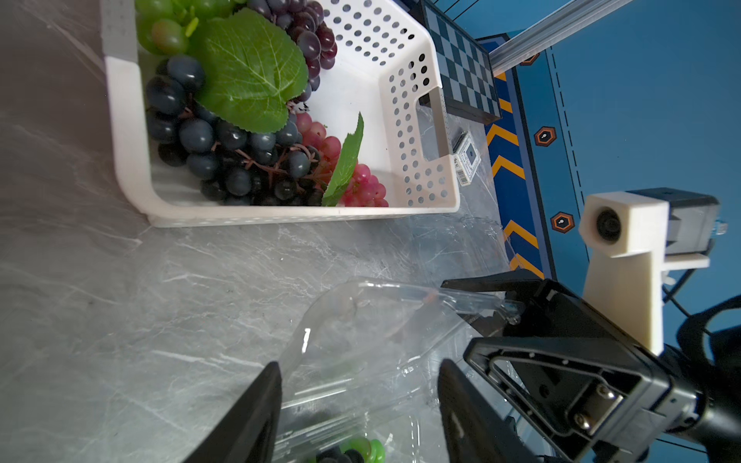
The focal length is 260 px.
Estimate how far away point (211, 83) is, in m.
0.16
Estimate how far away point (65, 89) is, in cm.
15.5
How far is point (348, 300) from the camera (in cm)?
27.6
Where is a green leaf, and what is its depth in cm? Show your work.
Position in the image: (253, 61)
Opposite edges: (219, 116), (270, 22)
Span in pixels = sqrt((270 - 219)^2 + (116 - 22)^2) = 107 px
Real span ≈ 7.1 cm
Depth = focal length * real span / span in pixels = 260 * 7.1 / 107 = 17.3 cm
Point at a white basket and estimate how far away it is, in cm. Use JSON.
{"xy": [384, 44], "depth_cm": 31.7}
